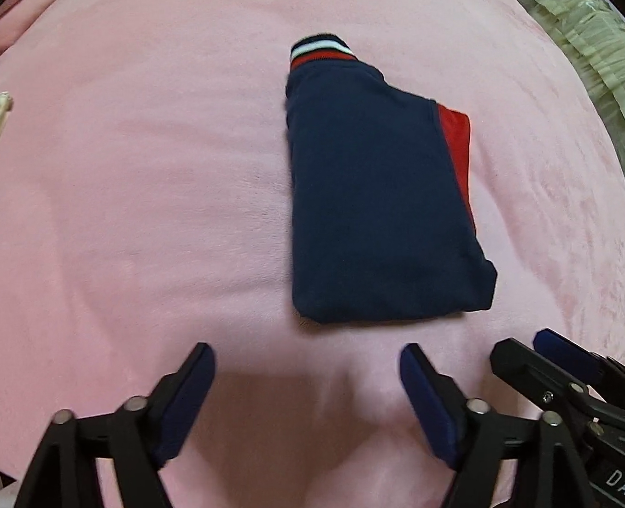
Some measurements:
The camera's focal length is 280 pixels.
Input: Depth check: which is nearer the camera, the surface at [262, 407] or the surface at [414, 55]?
Output: The surface at [262, 407]
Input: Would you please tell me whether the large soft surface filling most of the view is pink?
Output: Yes, the large soft surface is pink.
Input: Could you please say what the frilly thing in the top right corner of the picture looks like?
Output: Pale green ruffled fabric
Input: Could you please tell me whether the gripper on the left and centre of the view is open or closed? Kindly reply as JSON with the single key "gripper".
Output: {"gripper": "open"}
